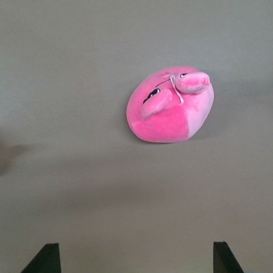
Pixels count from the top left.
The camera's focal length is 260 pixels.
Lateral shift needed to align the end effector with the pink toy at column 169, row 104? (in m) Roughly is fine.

right by 0.04 m

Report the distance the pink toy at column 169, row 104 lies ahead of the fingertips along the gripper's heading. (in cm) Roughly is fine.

31 cm

